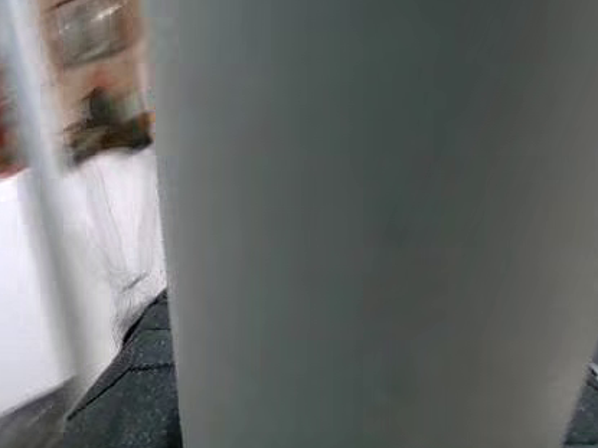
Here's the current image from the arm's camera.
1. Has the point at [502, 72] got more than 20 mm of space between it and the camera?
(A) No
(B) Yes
(B) Yes
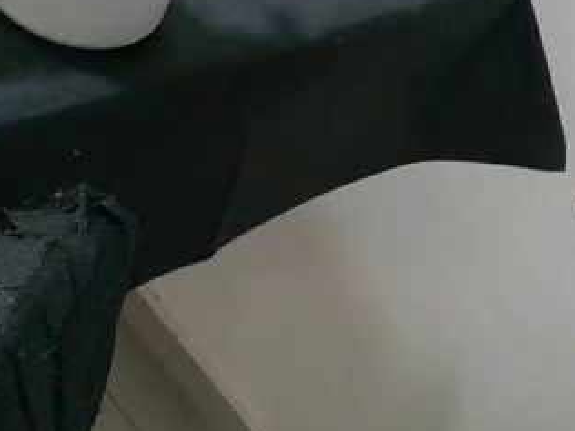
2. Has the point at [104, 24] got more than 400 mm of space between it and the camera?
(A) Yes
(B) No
(B) No
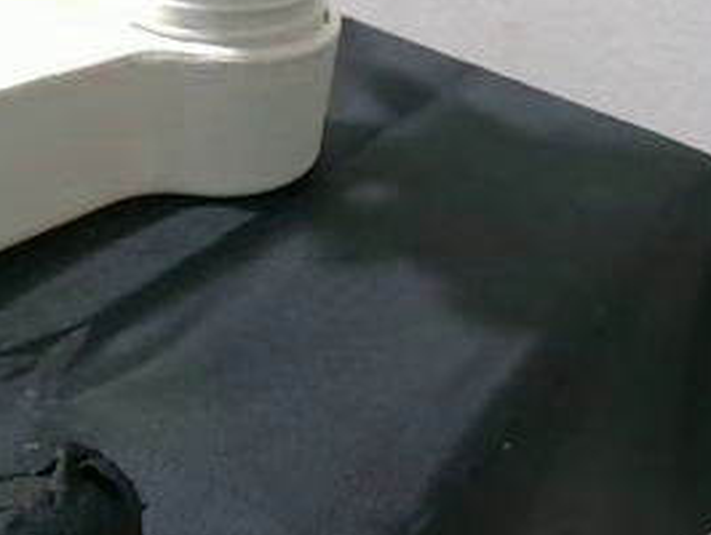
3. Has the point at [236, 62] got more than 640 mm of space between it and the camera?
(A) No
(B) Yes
(A) No
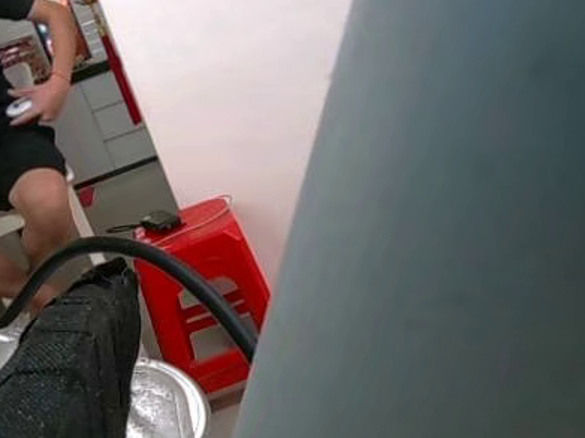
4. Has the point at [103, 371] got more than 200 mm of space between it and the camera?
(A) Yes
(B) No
(B) No
